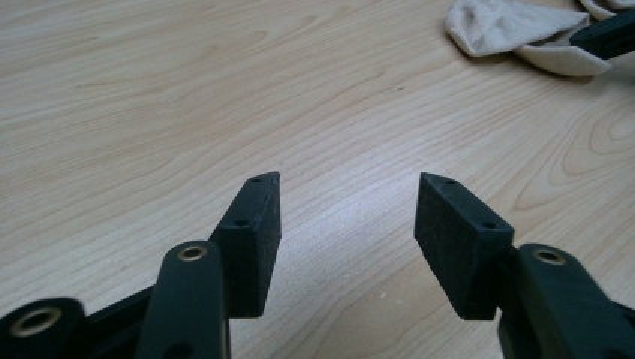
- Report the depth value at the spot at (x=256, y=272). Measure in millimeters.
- 77 mm
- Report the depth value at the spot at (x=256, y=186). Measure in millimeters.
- 95 mm
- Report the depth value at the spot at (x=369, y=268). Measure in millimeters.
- 151 mm
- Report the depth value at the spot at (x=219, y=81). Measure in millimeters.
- 227 mm
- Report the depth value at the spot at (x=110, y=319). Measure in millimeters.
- 62 mm
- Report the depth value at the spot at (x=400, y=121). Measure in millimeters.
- 209 mm
